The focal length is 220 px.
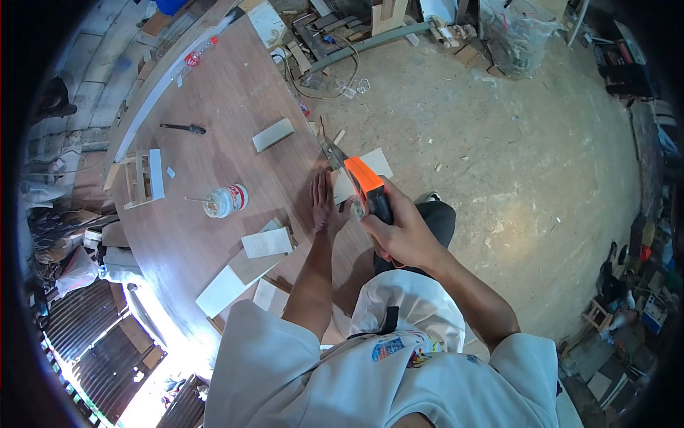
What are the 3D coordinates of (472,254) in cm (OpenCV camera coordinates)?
(87.6, 24.1, 143.6)

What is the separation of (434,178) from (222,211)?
1.187m

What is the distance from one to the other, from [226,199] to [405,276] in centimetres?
48.5

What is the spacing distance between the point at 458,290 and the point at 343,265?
40.4cm

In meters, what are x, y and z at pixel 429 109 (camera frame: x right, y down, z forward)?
(0.467, -0.693, 1.170)

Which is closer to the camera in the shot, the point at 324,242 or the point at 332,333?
the point at 324,242

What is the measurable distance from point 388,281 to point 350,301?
0.249 meters

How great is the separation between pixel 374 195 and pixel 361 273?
449 mm

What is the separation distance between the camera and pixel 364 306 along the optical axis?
48.6 cm

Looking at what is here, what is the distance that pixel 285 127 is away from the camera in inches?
20.80

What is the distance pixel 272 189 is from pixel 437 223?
21.42 inches

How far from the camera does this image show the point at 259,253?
591mm

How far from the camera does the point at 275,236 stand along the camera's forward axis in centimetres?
57.0

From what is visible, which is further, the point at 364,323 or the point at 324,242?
the point at 324,242

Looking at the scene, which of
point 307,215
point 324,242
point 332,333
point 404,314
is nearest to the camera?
point 404,314

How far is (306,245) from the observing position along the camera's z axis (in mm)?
632

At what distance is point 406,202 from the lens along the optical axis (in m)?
0.252

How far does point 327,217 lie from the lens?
1.837 feet

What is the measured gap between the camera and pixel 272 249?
1.904 feet

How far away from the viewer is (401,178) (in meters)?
1.318

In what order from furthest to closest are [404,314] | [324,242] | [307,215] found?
[307,215] → [324,242] → [404,314]

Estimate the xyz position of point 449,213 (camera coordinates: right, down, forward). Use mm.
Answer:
(343, -30, 733)

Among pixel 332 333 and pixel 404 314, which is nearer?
pixel 404 314
